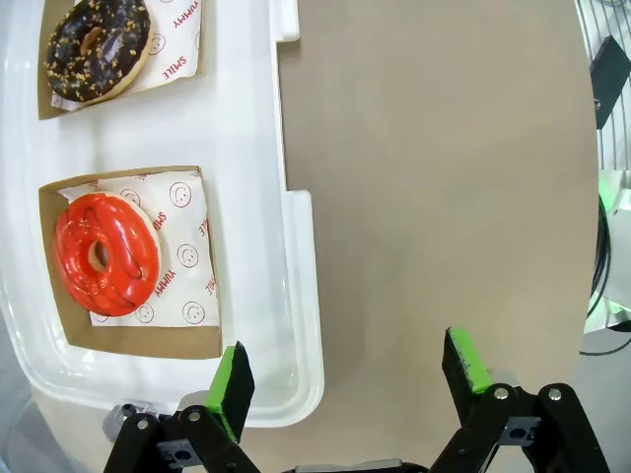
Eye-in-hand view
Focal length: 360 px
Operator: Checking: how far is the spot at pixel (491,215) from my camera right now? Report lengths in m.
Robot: Around 0.250 metres
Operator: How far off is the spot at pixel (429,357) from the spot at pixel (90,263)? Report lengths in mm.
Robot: Around 274 millimetres
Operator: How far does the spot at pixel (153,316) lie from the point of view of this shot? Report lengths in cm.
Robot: Around 25.9 centimetres
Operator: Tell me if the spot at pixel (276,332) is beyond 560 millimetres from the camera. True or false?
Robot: False
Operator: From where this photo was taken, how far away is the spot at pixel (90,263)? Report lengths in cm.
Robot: Around 22.4 centimetres
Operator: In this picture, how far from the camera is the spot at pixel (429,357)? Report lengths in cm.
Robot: Around 27.4 centimetres
